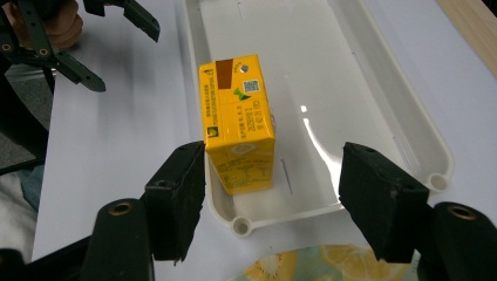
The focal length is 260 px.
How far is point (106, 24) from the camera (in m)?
0.343
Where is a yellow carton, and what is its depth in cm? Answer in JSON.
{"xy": [238, 131], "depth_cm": 14.4}
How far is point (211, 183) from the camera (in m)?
0.209
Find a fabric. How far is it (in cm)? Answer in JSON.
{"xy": [335, 262], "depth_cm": 16.1}
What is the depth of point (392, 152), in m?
0.249
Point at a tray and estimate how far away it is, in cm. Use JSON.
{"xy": [342, 96], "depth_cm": 27.9}
